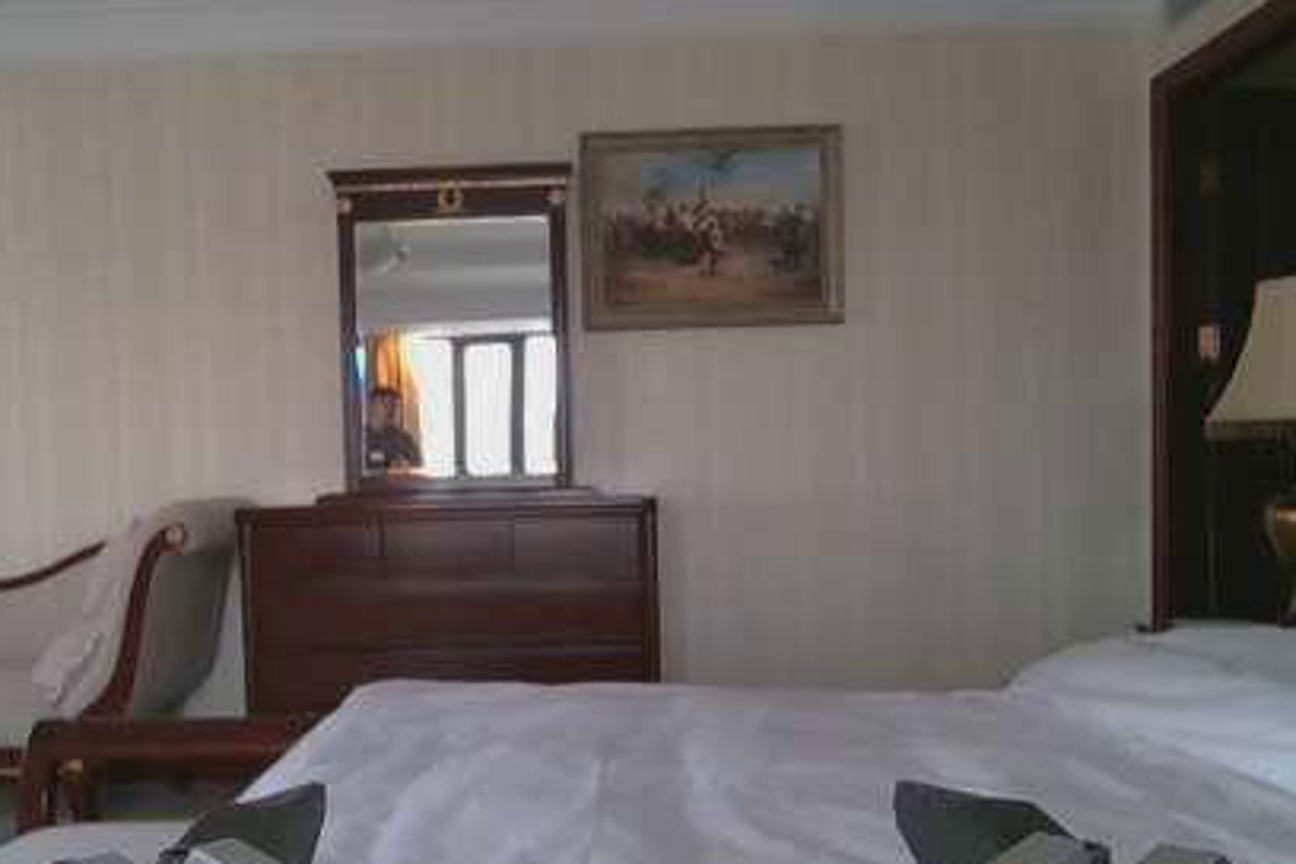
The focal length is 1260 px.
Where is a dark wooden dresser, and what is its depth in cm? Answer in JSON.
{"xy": [535, 582], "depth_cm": 343.2}
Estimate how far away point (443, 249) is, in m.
3.816
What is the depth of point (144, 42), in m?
3.848
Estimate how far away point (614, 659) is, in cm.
343.1
